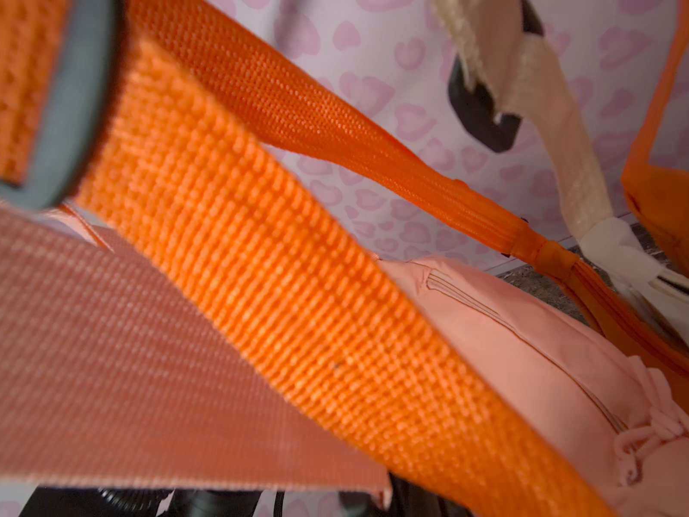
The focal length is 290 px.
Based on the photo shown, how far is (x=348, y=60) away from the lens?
46.0cm

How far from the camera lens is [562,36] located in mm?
317

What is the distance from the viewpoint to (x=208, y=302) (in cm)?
5.8

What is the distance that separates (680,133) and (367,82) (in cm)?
40.6

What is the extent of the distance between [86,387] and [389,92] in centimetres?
50.7

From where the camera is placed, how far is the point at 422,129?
469mm

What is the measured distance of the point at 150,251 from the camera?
0.06 metres

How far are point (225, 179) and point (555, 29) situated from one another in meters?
0.45

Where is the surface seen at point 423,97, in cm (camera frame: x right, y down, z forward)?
(12.3, -23.3, 43.8)

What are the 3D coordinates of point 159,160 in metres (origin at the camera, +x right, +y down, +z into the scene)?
(-0.033, -0.016, 0.054)

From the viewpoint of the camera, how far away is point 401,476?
0.207 ft

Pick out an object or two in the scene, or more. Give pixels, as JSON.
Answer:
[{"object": "peach strap", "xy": [135, 359]}]

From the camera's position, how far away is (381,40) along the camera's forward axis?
0.43 m

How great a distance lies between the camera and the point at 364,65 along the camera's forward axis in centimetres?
45.8
